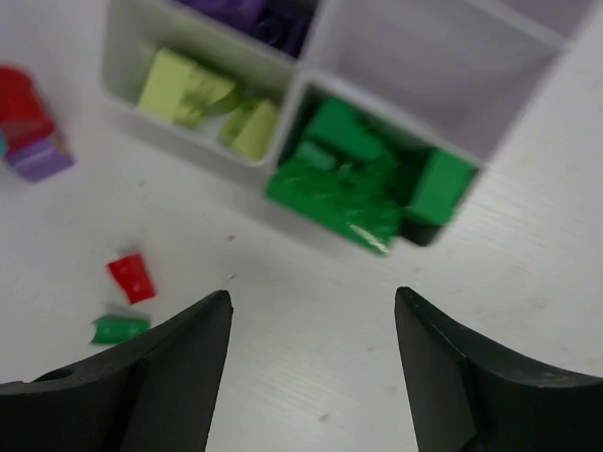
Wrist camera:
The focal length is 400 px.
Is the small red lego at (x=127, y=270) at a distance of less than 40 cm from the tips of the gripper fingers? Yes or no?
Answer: yes
